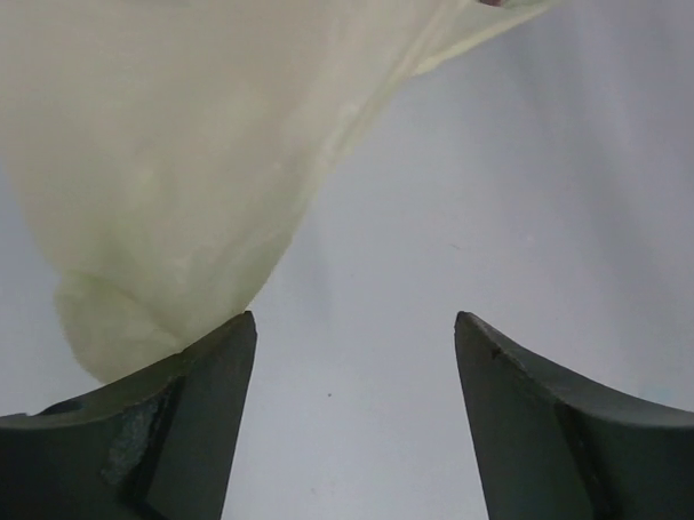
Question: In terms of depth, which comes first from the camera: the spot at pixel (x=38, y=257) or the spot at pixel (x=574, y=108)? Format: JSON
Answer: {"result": "spot at pixel (x=38, y=257)"}

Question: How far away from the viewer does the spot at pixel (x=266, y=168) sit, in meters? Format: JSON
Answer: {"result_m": 0.333}

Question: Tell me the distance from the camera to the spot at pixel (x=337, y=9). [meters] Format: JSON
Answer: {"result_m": 0.337}

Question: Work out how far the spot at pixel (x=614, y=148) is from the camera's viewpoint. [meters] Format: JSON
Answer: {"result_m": 0.392}

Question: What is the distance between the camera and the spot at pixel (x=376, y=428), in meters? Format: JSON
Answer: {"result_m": 0.339}

